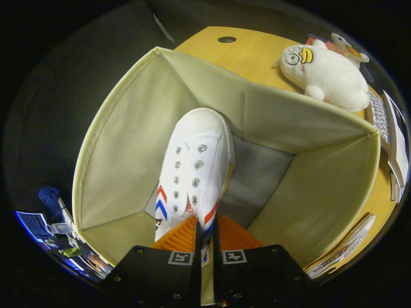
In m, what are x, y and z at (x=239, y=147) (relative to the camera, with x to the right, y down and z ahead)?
(0.057, -0.014, 0.227)

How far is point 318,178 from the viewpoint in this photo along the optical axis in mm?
101

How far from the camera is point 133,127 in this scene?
121 millimetres

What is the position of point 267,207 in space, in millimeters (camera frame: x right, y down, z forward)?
(96, 95, 190)

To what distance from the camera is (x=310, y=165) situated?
0.426 feet

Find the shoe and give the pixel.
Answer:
[193,171]

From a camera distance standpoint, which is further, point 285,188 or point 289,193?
point 285,188

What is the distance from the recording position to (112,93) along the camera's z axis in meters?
0.082

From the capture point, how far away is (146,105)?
0.119 meters

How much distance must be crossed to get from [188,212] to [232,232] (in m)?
0.048

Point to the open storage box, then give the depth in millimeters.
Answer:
(122,140), 117 millimeters

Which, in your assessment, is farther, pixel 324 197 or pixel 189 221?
pixel 189 221

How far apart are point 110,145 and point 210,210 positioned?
0.361 ft

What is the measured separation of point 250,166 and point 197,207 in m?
0.135

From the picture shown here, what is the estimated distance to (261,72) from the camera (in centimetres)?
23.6

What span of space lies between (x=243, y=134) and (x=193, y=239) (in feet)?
0.517

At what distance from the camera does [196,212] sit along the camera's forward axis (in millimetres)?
115

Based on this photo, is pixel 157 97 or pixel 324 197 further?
pixel 157 97

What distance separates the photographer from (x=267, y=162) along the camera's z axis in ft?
0.690
